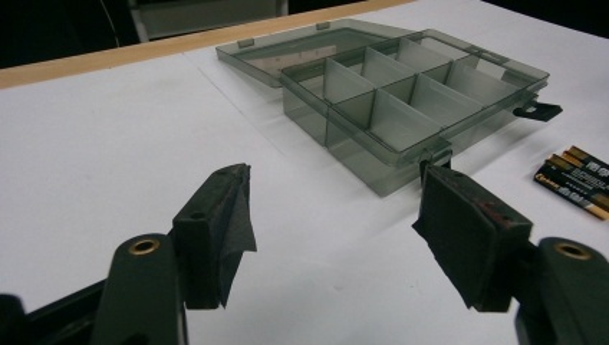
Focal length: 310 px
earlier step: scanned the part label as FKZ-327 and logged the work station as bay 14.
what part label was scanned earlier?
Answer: the scanned part label was FKZ-327.
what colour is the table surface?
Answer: white
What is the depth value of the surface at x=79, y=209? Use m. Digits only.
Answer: 0.197
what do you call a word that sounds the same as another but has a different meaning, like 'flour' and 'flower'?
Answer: it's called a homophone.
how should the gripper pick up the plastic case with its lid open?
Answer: gently, by a side wall, keeping it level
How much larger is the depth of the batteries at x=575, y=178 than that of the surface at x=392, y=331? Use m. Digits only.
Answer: 0.066
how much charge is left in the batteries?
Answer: i can't tell how much charge they have from a photo.
